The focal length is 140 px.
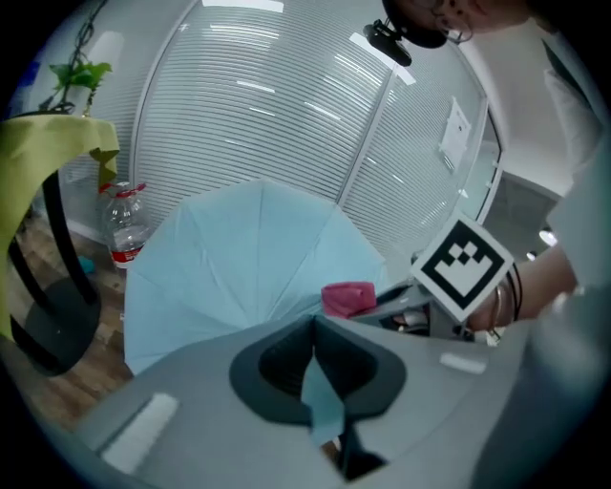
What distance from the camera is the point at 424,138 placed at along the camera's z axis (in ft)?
2.162

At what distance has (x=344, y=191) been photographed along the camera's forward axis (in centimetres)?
73.2

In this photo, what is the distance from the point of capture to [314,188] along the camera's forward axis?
70.7 centimetres

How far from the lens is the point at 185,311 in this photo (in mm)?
193

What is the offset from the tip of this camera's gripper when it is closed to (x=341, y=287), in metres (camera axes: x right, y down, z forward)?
(0.039, 0.008, 0.085)

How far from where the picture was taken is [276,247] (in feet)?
0.927

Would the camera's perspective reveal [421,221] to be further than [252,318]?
Yes

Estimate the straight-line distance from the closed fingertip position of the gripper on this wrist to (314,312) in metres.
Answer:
0.151

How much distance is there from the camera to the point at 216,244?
0.850 feet

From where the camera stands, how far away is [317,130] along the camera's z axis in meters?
0.569

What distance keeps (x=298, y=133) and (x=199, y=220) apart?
1.865 ft

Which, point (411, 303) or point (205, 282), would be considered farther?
point (205, 282)

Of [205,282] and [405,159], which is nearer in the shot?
[205,282]

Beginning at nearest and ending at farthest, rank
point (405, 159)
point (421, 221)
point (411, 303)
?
point (411, 303)
point (405, 159)
point (421, 221)

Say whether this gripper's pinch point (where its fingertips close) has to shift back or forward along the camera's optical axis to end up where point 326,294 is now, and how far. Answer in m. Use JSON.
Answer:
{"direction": "forward", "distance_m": 0.090}

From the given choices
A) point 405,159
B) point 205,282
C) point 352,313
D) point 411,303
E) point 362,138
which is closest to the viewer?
point 411,303

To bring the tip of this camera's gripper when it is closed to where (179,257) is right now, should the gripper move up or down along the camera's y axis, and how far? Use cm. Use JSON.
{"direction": "up", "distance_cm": 2.6}

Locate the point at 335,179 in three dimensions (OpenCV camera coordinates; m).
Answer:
(0.144, -0.339, 0.704)

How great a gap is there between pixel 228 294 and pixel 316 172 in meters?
0.658

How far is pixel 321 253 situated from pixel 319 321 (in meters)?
0.225

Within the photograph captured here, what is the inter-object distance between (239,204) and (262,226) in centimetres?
9.2

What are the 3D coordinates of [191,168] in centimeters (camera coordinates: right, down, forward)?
(-54.3, -35.3, 51.7)

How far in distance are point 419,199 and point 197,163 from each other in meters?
1.392

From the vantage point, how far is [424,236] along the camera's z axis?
1108mm

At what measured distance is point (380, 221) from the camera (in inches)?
35.54

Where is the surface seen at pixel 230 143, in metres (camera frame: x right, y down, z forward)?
(-0.343, -0.446, 0.517)

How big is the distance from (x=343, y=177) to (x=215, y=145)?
639mm
